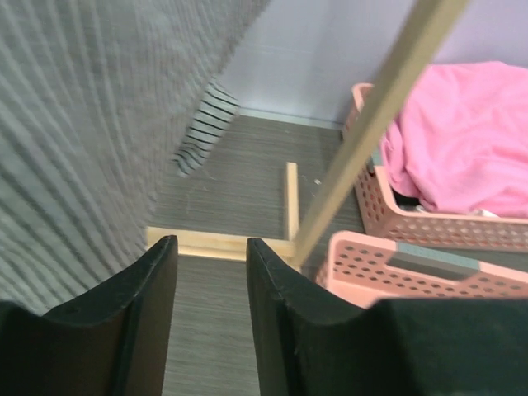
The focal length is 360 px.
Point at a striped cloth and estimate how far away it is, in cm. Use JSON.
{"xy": [217, 111], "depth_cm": 22.7}
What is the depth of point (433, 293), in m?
0.381
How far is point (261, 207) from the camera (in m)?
0.458
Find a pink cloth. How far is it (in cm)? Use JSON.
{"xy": [477, 139], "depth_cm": 41.3}
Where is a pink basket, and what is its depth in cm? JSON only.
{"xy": [455, 231], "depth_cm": 39.2}
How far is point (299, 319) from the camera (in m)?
0.064
